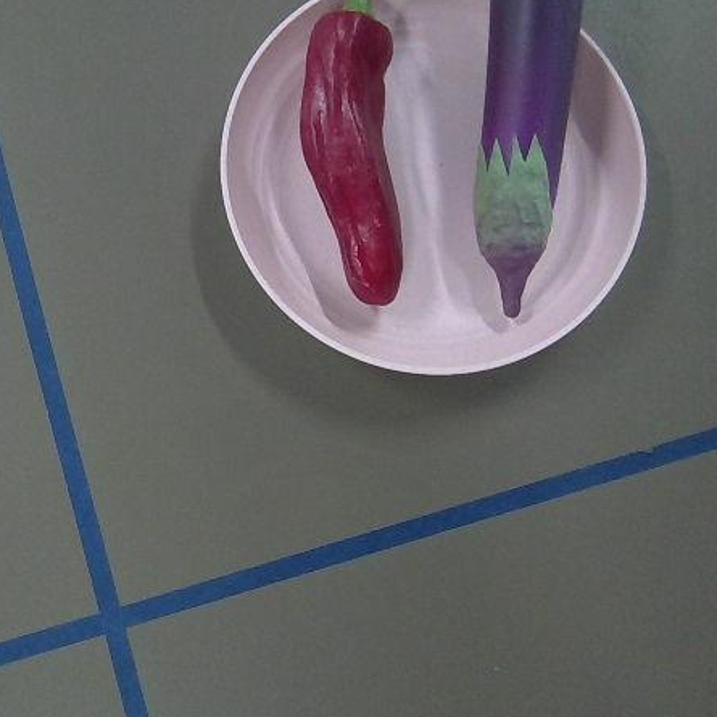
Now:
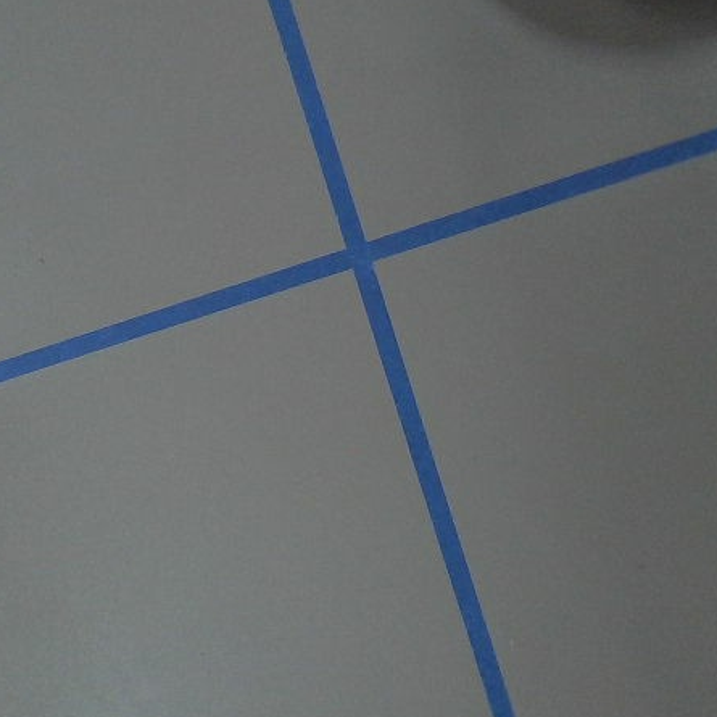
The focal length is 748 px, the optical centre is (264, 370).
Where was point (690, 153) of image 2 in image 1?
[439, 526]
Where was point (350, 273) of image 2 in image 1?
[103, 638]
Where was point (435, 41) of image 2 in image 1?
[196, 404]
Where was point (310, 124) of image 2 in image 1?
[69, 480]
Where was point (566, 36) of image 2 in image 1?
[320, 406]
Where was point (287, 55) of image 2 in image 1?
[50, 410]
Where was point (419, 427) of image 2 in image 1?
out of view
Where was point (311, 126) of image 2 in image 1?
[71, 482]
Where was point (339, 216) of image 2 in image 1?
[94, 576]
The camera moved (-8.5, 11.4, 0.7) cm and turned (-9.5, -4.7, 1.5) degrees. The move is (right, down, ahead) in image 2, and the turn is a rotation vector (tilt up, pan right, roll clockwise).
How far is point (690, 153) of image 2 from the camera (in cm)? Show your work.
Match in image 1: (439, 526)
Lens distortion: small
Without the rotation = (439, 526) rotated by (9.5, 4.7, -1.5) degrees = (503, 396)
Disparity in y = 396 - 153 = 243 px
Pixels from centre = 396 - 370 = 26 px
Depth = (focal length × move down - pixels from centre × move ahead) / disparity = (748 × 11.4 - 26 × 0.7) / 243 = (8527.2 - 18.2) / 243 = 8509 / 243 = 35.0 cm
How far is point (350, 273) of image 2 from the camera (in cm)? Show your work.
Match in image 1: (103, 638)
Lens distortion: small
Without the rotation = (103, 638) rotated by (9.5, 4.7, -1.5) degrees = (177, 505)
Disparity in y = 505 - 273 = 232 px
Pixels from centre = 505 - 370 = 135 px
Depth = (focal length × move down - pixels from centre × move ahead) / disparity = (748 × 11.4 - 135 × 0.7) / 232 = (8527.2 - 94.5) / 232 = 8432.7 / 232 = 36.3 cm
